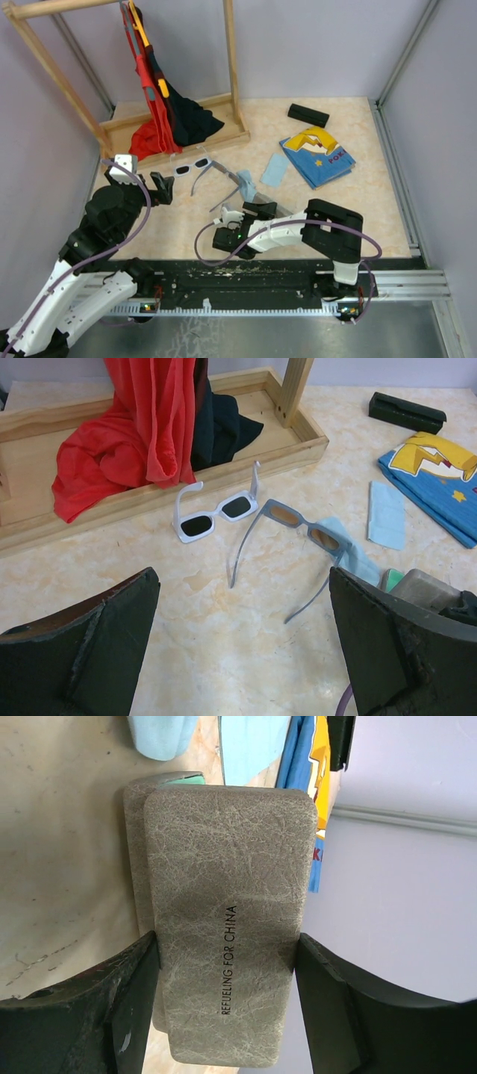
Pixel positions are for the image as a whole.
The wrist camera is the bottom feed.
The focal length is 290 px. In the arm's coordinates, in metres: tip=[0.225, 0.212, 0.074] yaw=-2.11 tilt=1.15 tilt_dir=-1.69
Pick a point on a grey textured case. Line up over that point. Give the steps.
Grey textured case: pixel (227, 887)
Where the gripper would land: (136, 908)
Offset right in the image ~ -0.016 m (measured parallel to the ground, though from here the point appears right of the landing spot)
Offset up in the image ~ 0.036 m
Image right, in the arm's axes = (cos(yaw), sin(yaw)) = (cos(-2.11), sin(-2.11)) = (-0.513, -0.858)
Image up, in the arm's axes = (-sin(yaw), cos(yaw)) = (0.858, -0.513)
Move = offset right * image right + offset up * image up = -0.016 * (-0.513, -0.858) + 0.036 * (0.858, -0.513) = (0.039, -0.005) m
New position = tip + move = (0.225, 0.212) + (0.039, -0.005) = (0.264, 0.207) m
Distance to move = sqrt(0.039**2 + (-0.005)**2) = 0.039 m
Lined up to begin with (within 0.02 m)? 0.039 >= 0.02, so no
